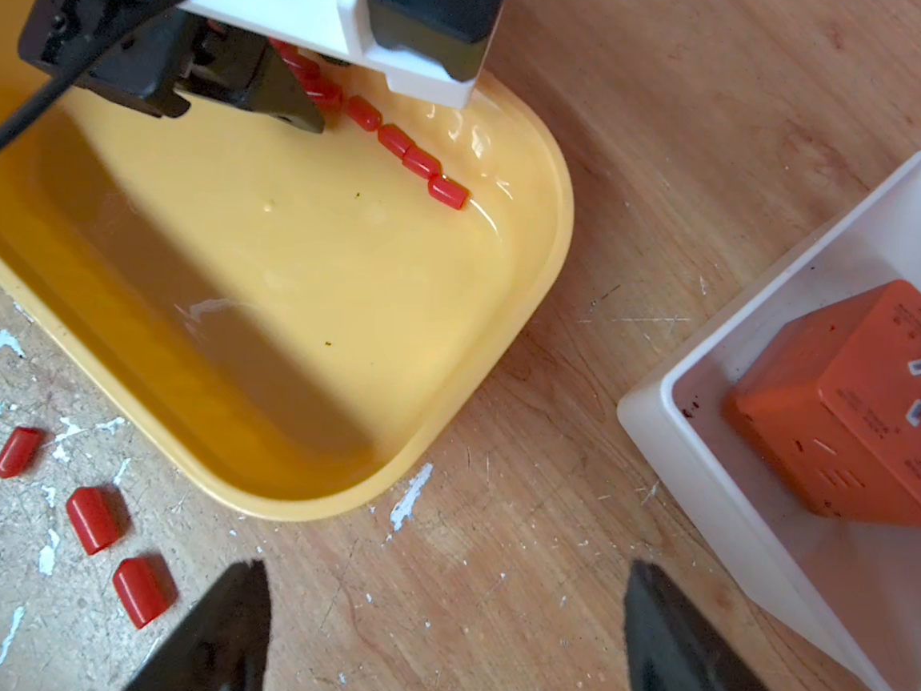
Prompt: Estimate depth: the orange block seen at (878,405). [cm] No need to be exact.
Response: 18

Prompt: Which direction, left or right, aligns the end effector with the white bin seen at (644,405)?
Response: right

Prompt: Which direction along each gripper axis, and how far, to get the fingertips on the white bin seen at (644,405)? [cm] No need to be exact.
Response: 7 to the right, 3 down and 9 forward

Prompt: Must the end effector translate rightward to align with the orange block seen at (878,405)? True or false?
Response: true

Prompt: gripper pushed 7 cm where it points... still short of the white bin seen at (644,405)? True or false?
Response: true

